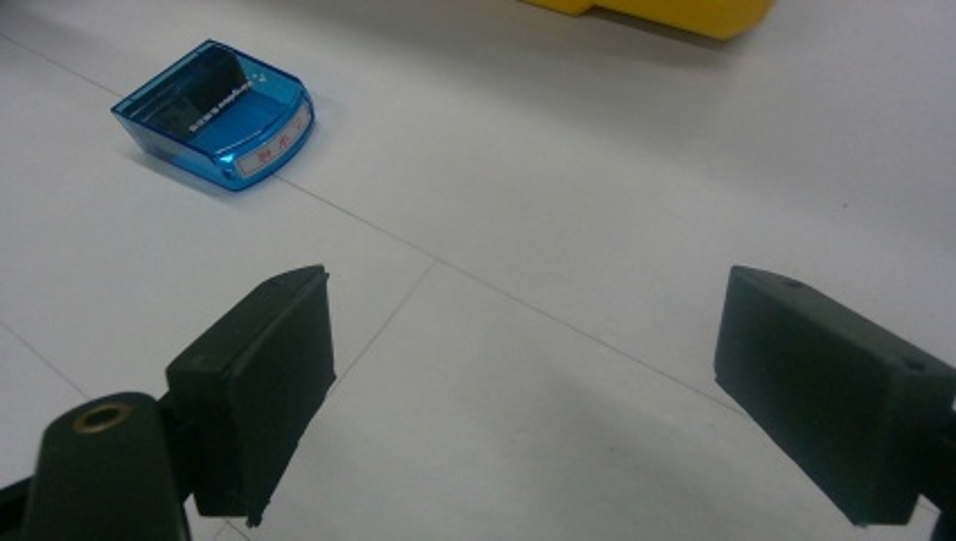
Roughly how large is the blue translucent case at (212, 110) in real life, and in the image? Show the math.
Actual size ≈ 6.2 cm
Edges: (149, 82), (295, 148)
Size in the image = √((295 - 149)² + (148 - 82)²) = 160 px
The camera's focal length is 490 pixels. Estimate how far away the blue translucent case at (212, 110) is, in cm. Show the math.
Distance from the camera = focal length · actual size / size in the image = 490 · 6.2 / 160 = 19.0 cm
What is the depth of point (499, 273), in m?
0.158
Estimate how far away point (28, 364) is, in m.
0.149
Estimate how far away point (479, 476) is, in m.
0.125
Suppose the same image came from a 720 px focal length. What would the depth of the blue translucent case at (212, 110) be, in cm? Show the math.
Distance from the camera = focal length · actual size / size in the image = 720 · 6.2 / 160 = 27.9 cm
